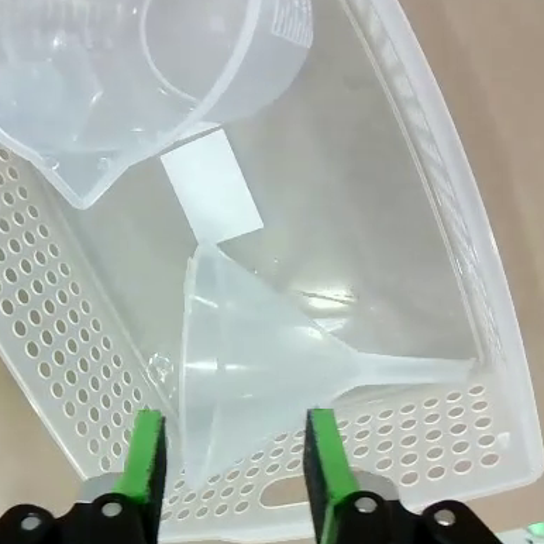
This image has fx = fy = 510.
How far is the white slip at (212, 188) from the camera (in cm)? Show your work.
True size: about 3.5 cm
Opposite edges: (180, 203), (243, 176)
Apparent size = sqrt((243 - 180)^2 + (203 - 176)^2) = 69 px
Distance = focal length * true size / apparent size = 510 * 3.5 / 69 = 25.9 cm
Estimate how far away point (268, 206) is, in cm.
24.2
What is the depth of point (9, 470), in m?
0.404
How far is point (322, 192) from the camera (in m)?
0.232
